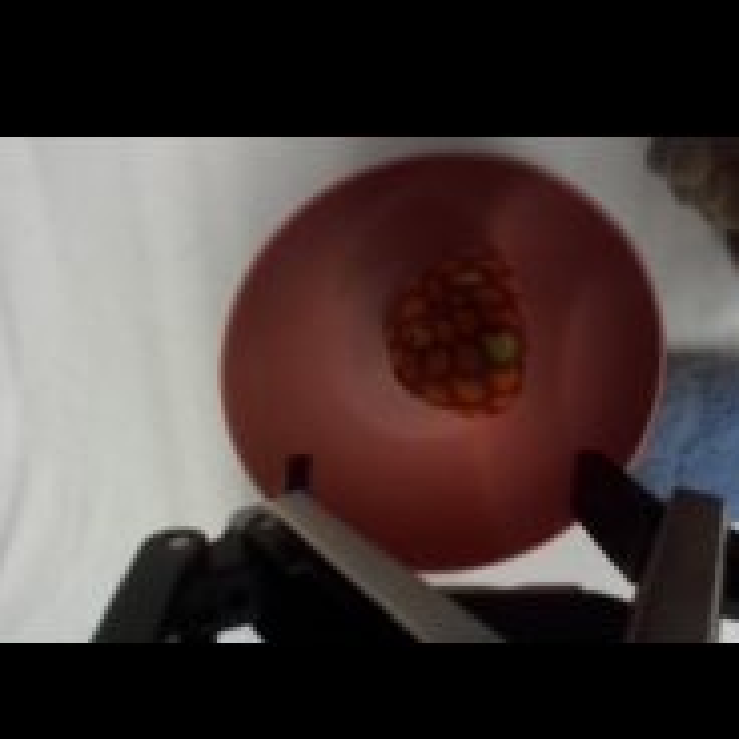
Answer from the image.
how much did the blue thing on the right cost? can't tell from the photo
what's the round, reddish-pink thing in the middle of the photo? a bowl
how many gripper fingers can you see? there are two gripper fingers.
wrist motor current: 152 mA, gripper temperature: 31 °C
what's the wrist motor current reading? 152 mA
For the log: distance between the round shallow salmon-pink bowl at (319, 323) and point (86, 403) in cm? About 13.3 cm.
